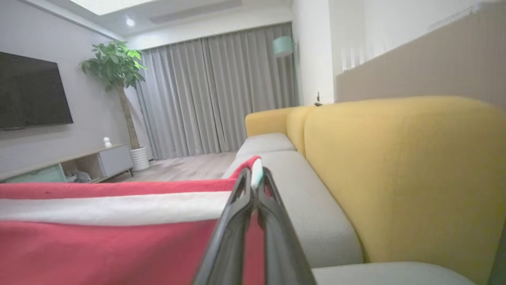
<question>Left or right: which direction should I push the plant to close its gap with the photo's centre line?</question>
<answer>Right.</answer>
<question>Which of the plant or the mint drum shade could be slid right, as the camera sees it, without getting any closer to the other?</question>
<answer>The mint drum shade.</answer>
